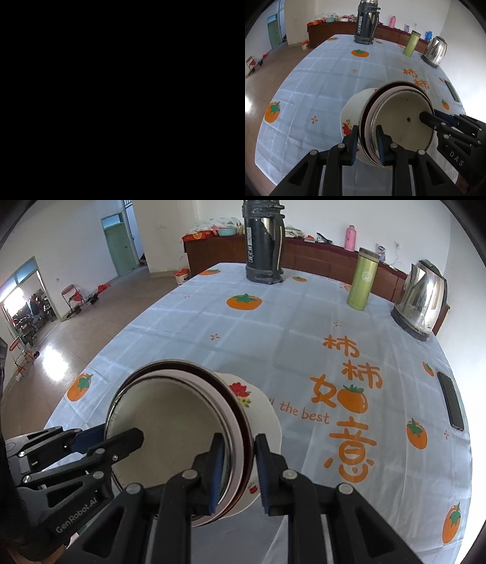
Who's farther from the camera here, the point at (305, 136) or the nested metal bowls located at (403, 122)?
Of the point at (305, 136) and the nested metal bowls located at (403, 122), the more distant from the viewpoint is the point at (305, 136).

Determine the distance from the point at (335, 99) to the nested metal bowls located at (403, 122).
Measured point to point, the point at (335, 99) and the nested metal bowls located at (403, 122) are 7.1 inches apart.

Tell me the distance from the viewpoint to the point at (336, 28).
The point at (336, 28) appears at a camera distance of 62.3 inches.

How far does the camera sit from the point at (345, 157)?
The distance between the lens and the point at (345, 157) is 2.6 inches.

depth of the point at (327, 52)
The depth of the point at (327, 52) is 15.2 inches.

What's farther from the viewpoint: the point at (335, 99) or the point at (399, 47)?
Of the point at (335, 99) and the point at (399, 47), the one sitting further away is the point at (399, 47).

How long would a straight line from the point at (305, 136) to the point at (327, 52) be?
The estimated distance from the point at (327, 52) to the point at (305, 136) is 15.7 inches.

